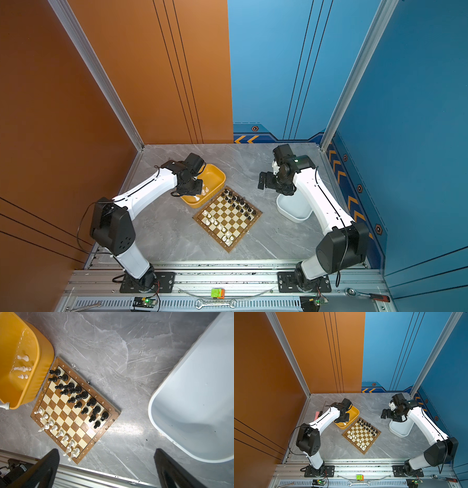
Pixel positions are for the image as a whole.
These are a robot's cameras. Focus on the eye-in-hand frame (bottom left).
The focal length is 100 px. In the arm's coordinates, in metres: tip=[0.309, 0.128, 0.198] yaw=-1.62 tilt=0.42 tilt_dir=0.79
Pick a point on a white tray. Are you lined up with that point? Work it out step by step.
White tray: pixel (197, 388)
Spot straight below the gripper: (126, 403)
Error right in the image ≈ 0.151 m
Error up in the image ≈ 0.044 m
Image right, in the arm's axes = (cos(yaw), sin(yaw)) = (cos(-1.62), sin(-1.62)) = (-0.049, -0.999)
Image up, in the arm's axes = (-sin(yaw), cos(yaw)) = (0.999, -0.049)
Move = error right × image right + error up × image up = 0.151 × (-0.049, -0.999) + 0.044 × (0.999, -0.049) = (0.037, -0.153) m
New position = tip + move = (0.309, 0.128) + (0.037, -0.153) = (0.346, -0.025) m
Distance to move = √(0.037² + (-0.153)²) = 0.157 m
Lined up (within 0.02 m)? 0.157 ≥ 0.02, so no
